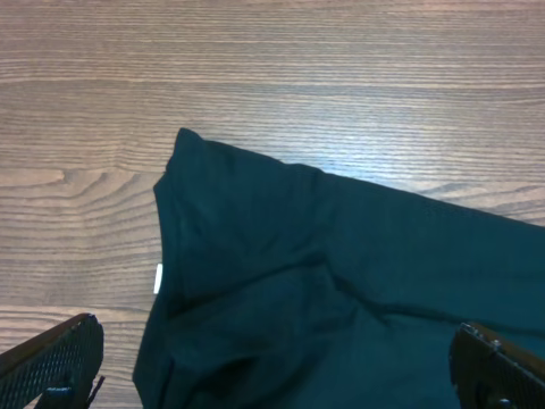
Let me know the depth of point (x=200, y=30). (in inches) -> 14.2
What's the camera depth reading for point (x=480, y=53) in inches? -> 14.2
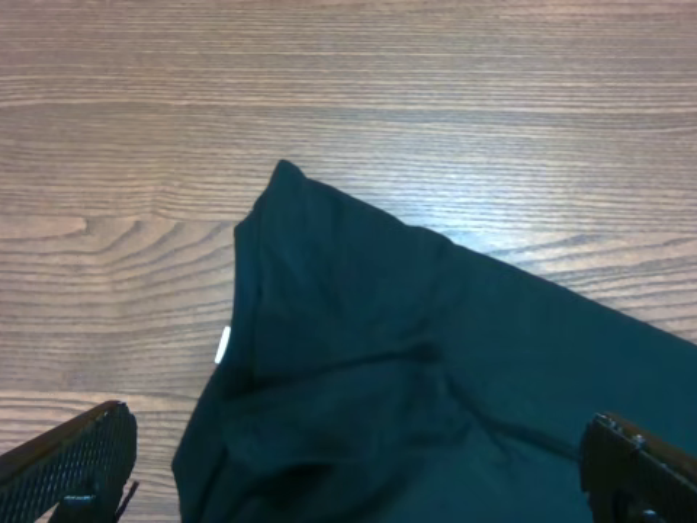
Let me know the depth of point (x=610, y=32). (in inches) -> 14.3
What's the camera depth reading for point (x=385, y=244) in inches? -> 13.3
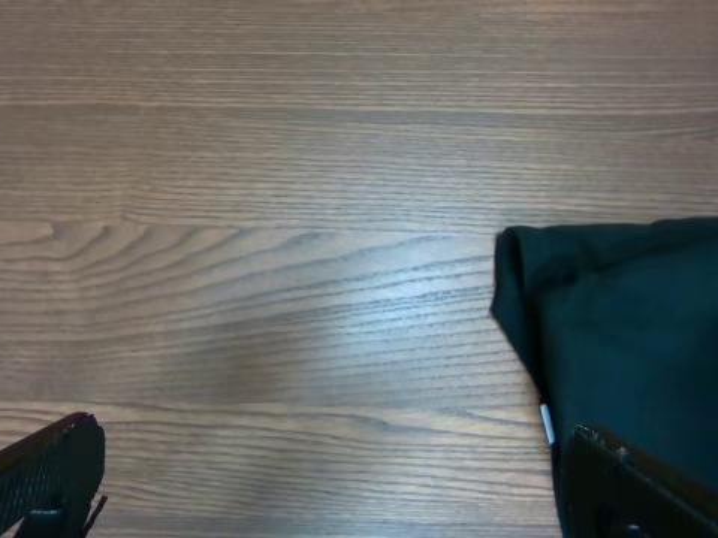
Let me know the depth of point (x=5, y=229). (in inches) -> 12.9
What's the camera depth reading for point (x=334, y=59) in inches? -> 14.2
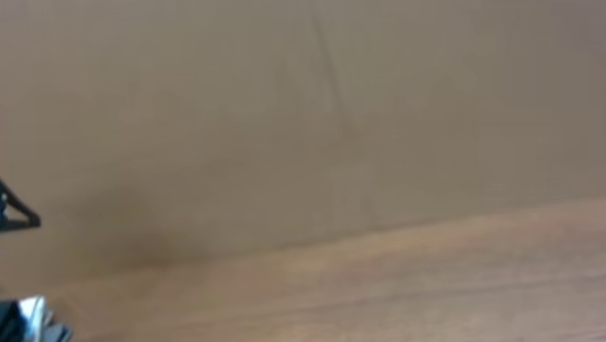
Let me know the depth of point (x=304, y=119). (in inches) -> 31.8
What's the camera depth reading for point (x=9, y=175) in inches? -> 36.8
